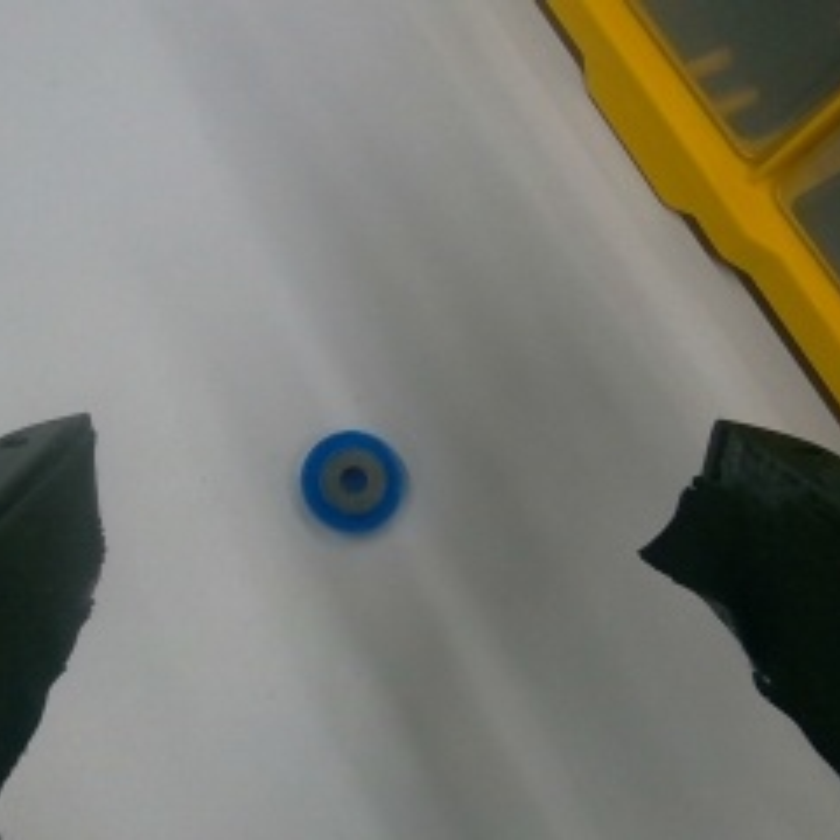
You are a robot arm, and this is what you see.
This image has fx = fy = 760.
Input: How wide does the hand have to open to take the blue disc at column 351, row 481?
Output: Just about 2.9 centimetres.
